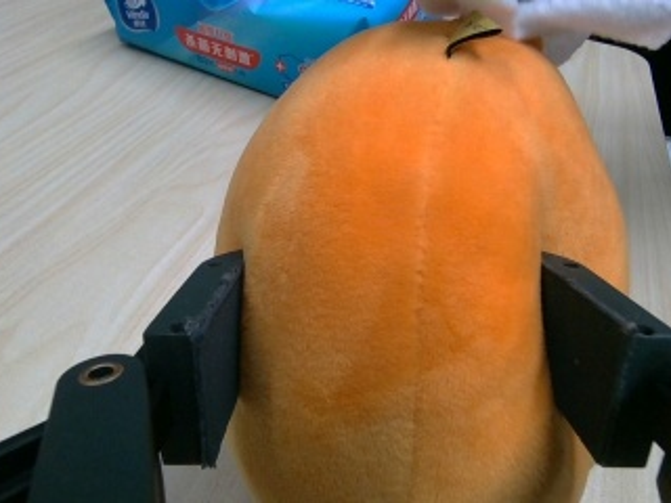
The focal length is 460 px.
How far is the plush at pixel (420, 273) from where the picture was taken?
7.3 cm
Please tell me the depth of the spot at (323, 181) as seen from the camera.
7.9 cm
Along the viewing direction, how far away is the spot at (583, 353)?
7.2 cm
